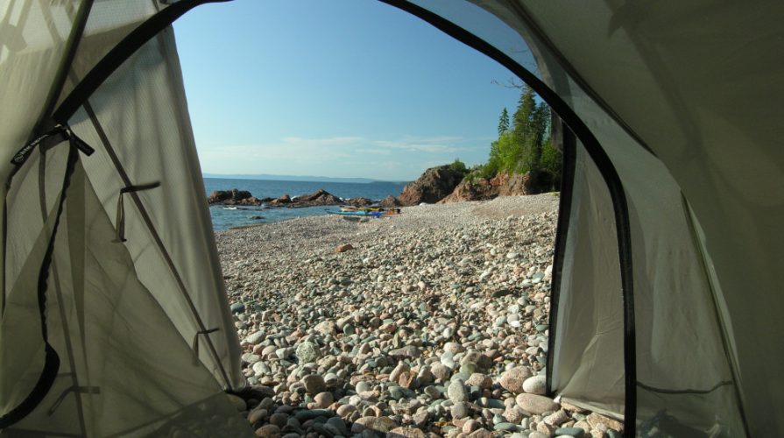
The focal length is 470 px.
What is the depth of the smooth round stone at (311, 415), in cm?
319.9
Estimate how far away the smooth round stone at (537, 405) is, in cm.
316.4
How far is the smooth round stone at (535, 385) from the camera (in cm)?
338.5
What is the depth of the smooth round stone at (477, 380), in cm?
356.8
